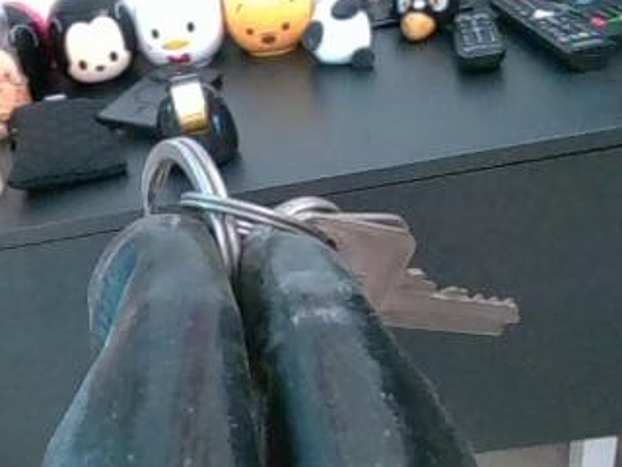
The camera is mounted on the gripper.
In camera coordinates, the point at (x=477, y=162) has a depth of 661 millimeters.
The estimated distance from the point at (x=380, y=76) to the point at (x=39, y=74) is 390 millimeters.
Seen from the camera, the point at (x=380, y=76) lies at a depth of 814 millimeters.
